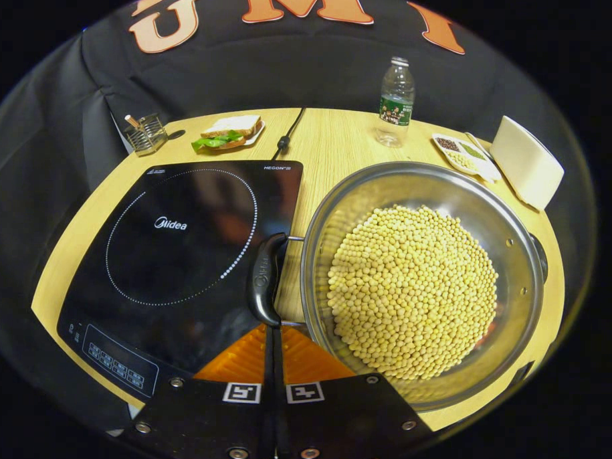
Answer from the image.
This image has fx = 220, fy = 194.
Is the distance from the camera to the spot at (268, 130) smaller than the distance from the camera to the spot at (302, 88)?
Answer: Yes
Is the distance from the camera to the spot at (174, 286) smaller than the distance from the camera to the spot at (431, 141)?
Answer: Yes
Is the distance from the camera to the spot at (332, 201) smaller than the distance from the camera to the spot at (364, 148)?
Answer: Yes
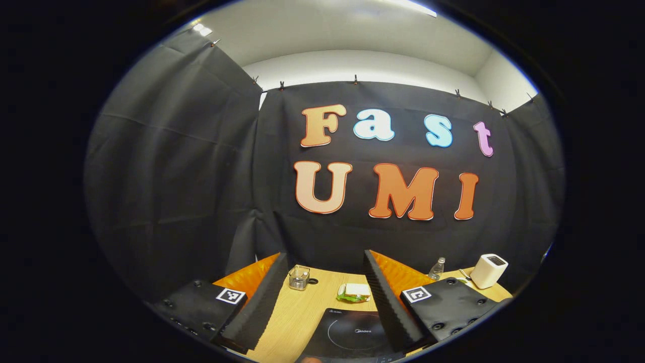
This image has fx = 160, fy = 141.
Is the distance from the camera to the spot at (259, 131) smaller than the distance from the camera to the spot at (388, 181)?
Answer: No
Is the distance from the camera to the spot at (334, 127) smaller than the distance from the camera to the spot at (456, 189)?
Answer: No
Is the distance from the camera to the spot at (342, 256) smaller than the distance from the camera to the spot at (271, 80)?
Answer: Yes
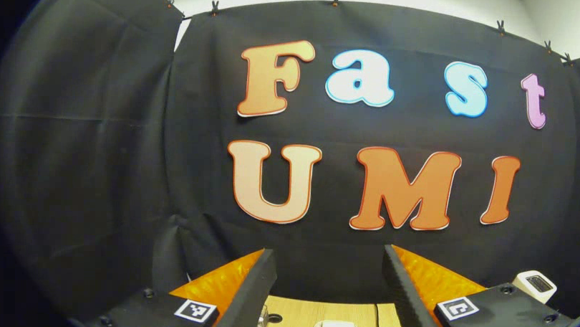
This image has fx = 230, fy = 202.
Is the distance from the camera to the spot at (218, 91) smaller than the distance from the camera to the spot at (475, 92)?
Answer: No
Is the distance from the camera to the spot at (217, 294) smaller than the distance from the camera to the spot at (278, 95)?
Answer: Yes
